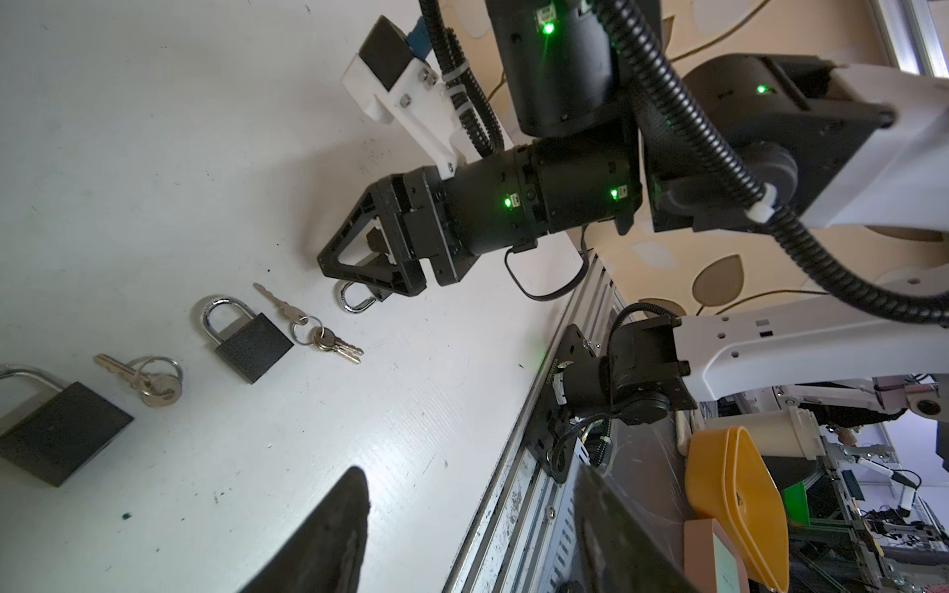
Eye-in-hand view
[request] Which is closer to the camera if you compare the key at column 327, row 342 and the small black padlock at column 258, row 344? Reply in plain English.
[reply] Comparing the key at column 327, row 342 with the small black padlock at column 258, row 344, the nearer to the camera is the small black padlock.
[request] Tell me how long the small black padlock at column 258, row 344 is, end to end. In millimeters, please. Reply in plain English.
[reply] Taking its longest dimension, the small black padlock at column 258, row 344 measures about 51 millimeters.
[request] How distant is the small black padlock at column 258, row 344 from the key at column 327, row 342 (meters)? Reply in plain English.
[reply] The key at column 327, row 342 and the small black padlock at column 258, row 344 are 0.045 meters apart.
